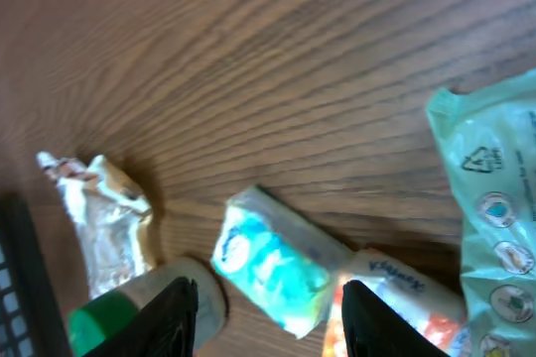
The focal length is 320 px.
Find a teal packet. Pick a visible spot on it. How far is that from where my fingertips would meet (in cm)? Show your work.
Where the fingertips would meet: pixel (275, 295), depth: about 9.5 cm
Teal packet: pixel (277, 257), depth: about 15.8 cm
Forward = object depth - fingertip depth = 15.8 - 9.5 = 6.3 cm
Right of the fingertips: about 0.1 cm
Down from the fingertips: about 0.4 cm
Straight-line distance = sqrt(forward^2 + right^2 + down^2) = sqrt(6.3^2 + 0.1^2 + 0.4^2) = 6.3 cm
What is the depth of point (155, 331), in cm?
6.2
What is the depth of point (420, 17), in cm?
12.8
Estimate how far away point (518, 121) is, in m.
0.10
